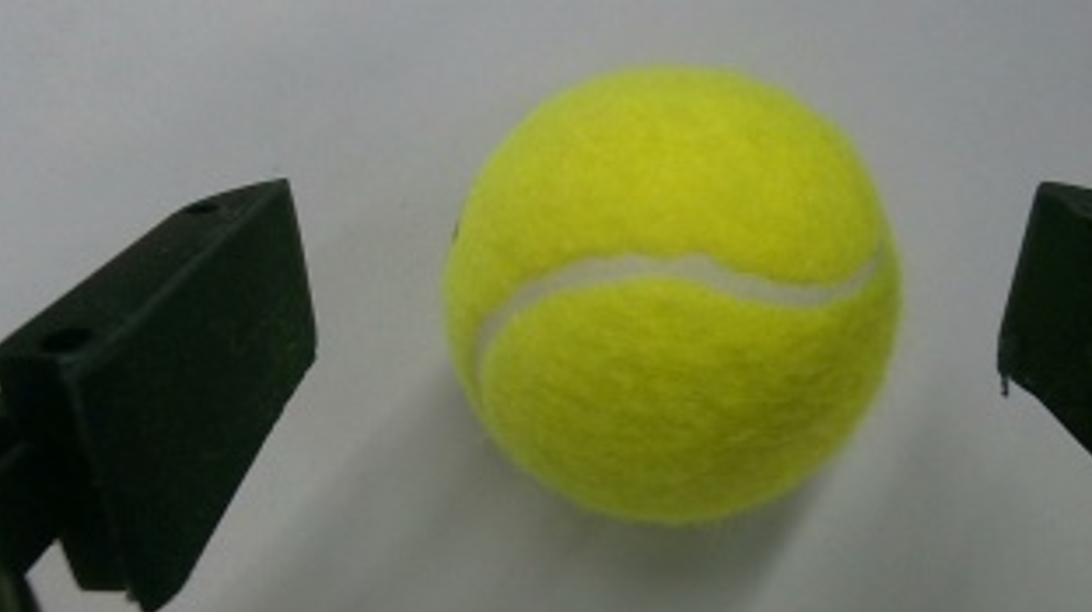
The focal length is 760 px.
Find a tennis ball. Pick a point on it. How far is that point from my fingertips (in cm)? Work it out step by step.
Where the fingertips would meet: pixel (641, 247), depth ≈ 10.8 cm
Tennis ball: pixel (673, 264), depth ≈ 8.3 cm
Forward = object depth - fingertip depth = 8.3 - 10.8 = -2.5 cm
Right of the fingertips ≈ 0.2 cm
Down from the fingertips ≈ 0.3 cm
Straight-line distance = √(forward² + right² + down²) = √((-2.5)² + 0.2² + 0.3²) = 2.5 cm
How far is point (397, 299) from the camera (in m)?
0.146
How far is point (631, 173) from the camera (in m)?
0.086
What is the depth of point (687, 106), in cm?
9.1
